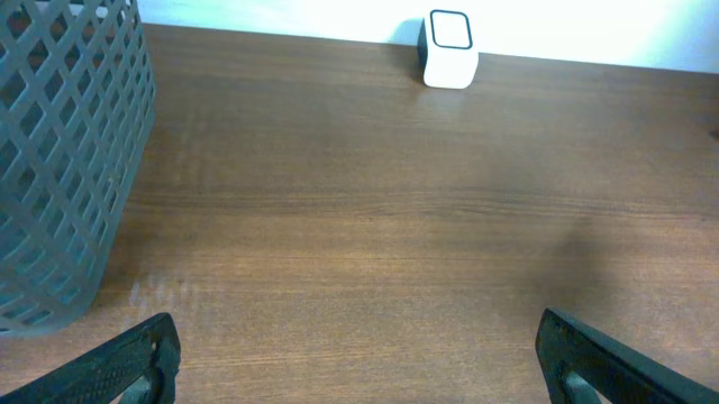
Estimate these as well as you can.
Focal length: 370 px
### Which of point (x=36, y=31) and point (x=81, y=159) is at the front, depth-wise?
point (x=36, y=31)

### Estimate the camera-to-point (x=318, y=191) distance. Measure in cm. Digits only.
47.1

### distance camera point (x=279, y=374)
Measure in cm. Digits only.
33.5

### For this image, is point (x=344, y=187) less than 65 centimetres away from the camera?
Yep.

